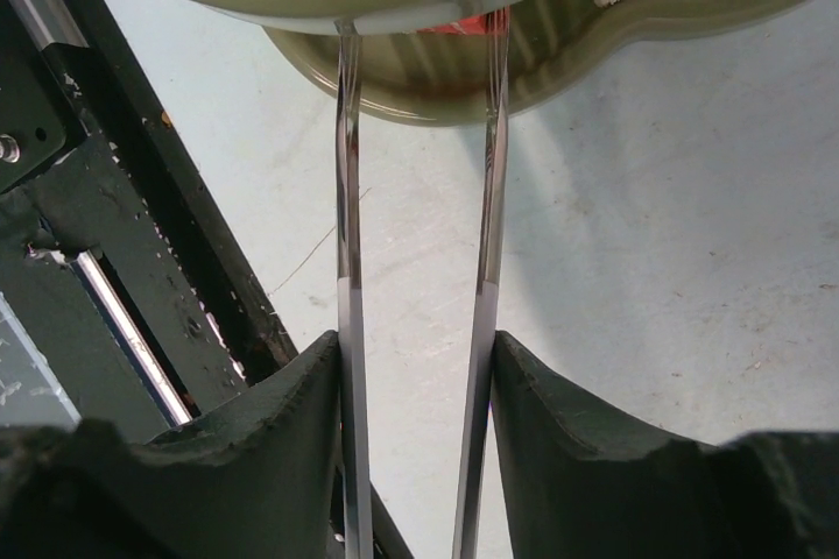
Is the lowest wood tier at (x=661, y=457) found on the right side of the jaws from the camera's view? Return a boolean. I don't see any lowest wood tier in this image.
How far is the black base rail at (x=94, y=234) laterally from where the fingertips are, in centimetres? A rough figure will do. Left: 17 centimeters.
